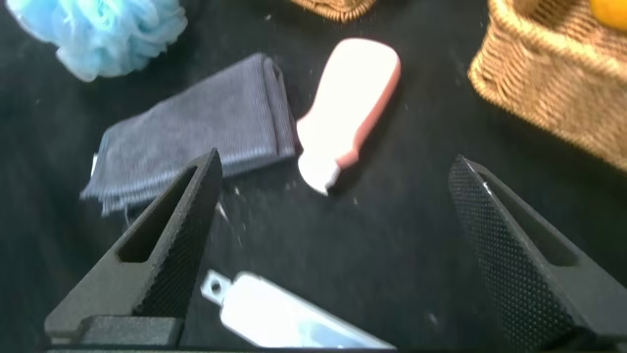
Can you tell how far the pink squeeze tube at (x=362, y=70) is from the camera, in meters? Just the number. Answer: 0.231
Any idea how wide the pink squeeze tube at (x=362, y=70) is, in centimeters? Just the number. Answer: 4.8
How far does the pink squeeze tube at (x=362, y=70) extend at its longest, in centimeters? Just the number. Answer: 11.6
